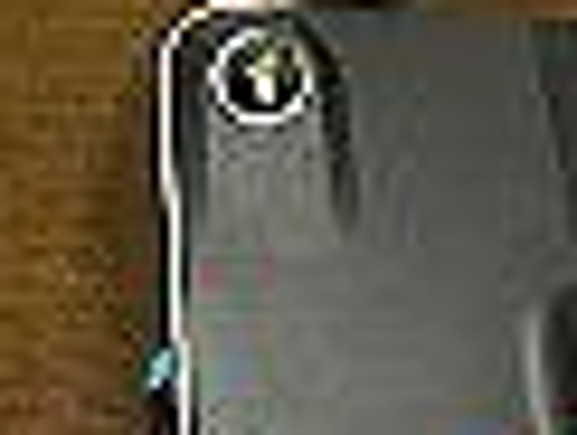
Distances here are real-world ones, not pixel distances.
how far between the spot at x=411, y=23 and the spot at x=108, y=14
~34 cm
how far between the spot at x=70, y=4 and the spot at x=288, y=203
~39 cm
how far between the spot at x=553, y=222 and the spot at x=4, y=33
~49 cm
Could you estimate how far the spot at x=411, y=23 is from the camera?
~51 cm
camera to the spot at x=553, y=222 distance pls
~48 cm
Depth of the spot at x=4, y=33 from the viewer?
~74 cm
